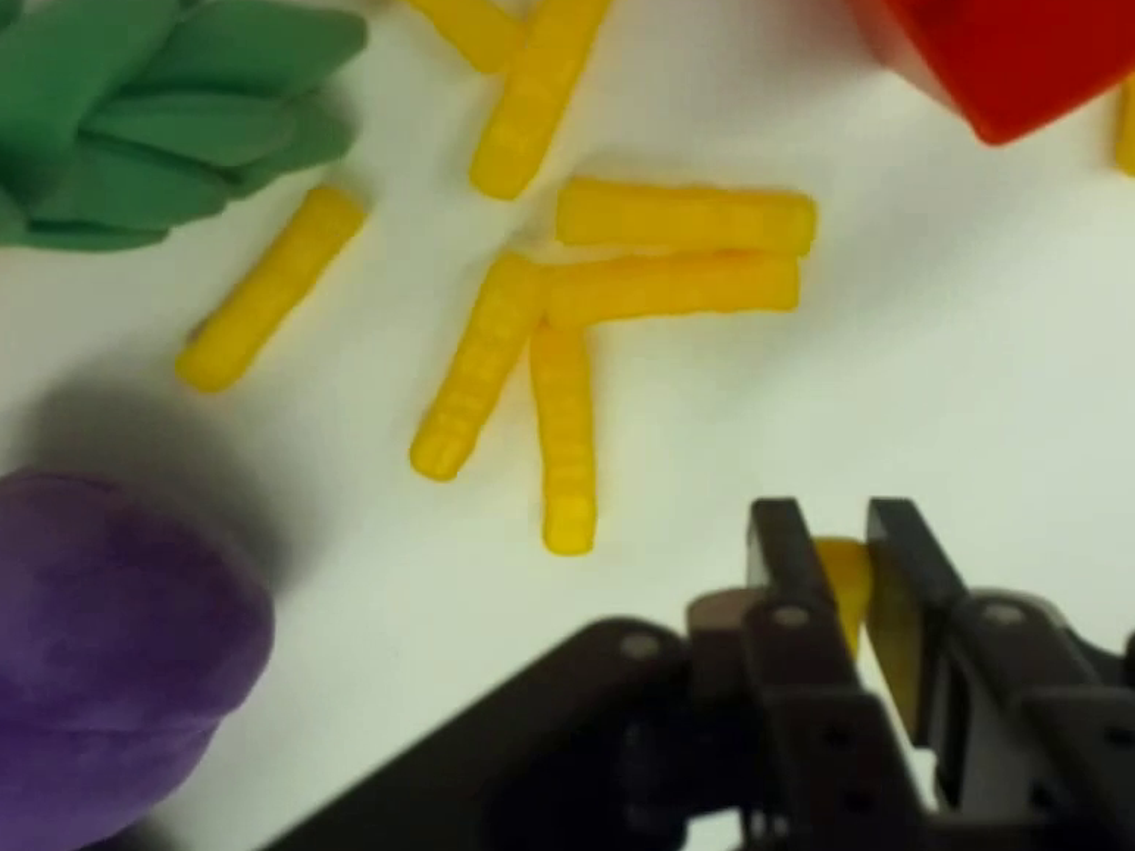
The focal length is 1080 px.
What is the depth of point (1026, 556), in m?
0.260
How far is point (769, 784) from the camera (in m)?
0.095
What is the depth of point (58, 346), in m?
0.237
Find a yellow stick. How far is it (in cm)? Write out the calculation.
Pixel: (240, 328)
Endpoints: (194, 385), (346, 196)
Span in the image = √((346 − 194)² + (385 − 196)²) = 243 px
Physical span ≈ 5.2 cm
Distance = focal length × physical span ÷ span in the image = 1080 × 5.2 ÷ 243 = 23.1 cm
